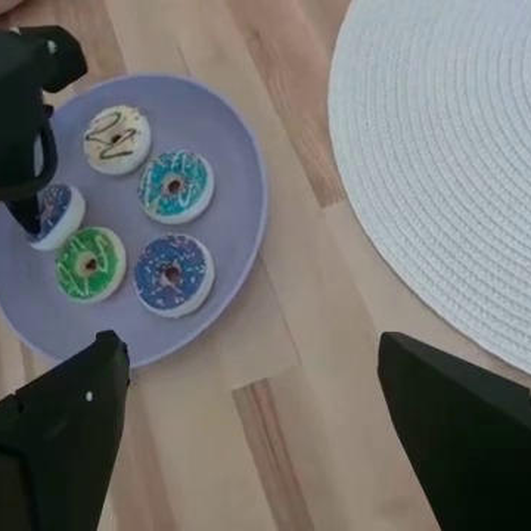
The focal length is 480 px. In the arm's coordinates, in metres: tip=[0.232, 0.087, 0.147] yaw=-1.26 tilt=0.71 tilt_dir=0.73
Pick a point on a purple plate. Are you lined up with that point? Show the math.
Purple plate: at (230, 207)
Going straight down, the gripper lands at: (330, 380)
Error right in the image ≈ -0.052 m
Error up in the image ≈ 0.103 m
Image right, in the arm's axes = (cos(yaw), sin(yaw)) = (cos(-1.26), sin(-1.26)) = (0.306, -0.952)
Image up, in the arm's axes = (-sin(yaw), cos(yaw)) = (0.952, 0.306)
Move = error right * image right + error up * image up = -0.052 * (0.306, -0.952) + 0.103 * (0.952, 0.306) = (0.082, 0.081) m
New position = tip + move = (0.232, 0.087) + (0.082, 0.081) = (0.314, 0.168) m
Distance to move = sqrt(0.082^2 + 0.081^2) = 0.115 m
Lined up (within 0.02 m)? 0.115 >= 0.02, so no
